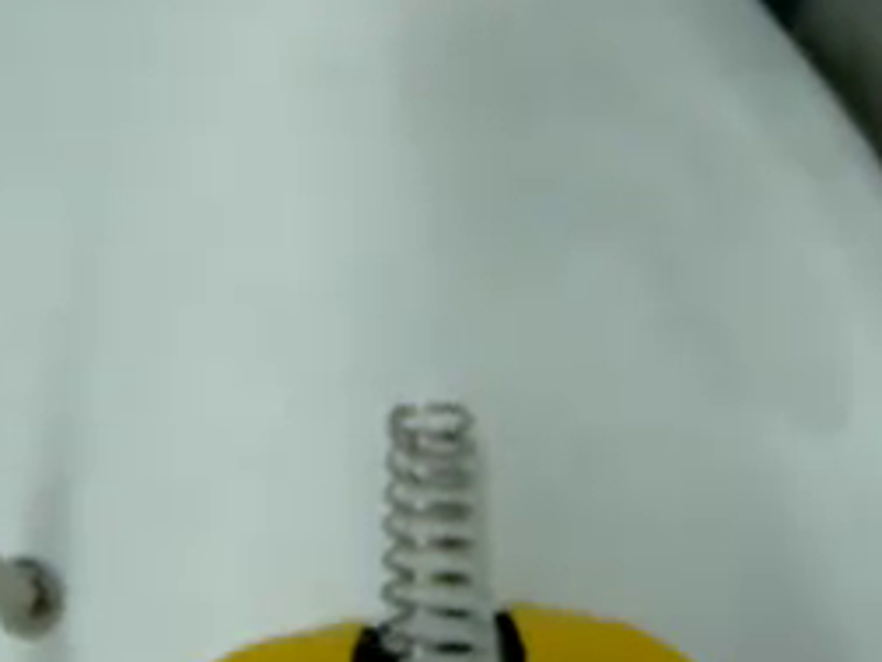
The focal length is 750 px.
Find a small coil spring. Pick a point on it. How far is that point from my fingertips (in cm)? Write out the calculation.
Where the fingertips would meet: at (441, 624), depth ~ 11.6 cm
Small coil spring: at (435, 635), depth ~ 11.7 cm
Forward = object depth - fingertip depth = 11.7 - 11.6 = 0.1 cm
Right of the fingertips ~ -0.1 cm
Down from the fingertips ~ 0.3 cm
Distance = sqrt(forward**2 + right**2 + down**2) = sqrt(0.1**2 + (-0.1)**2 + 0.3**2) = 0.3 cm
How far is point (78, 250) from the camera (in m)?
0.18
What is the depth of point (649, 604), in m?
0.12
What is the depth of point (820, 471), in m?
0.13
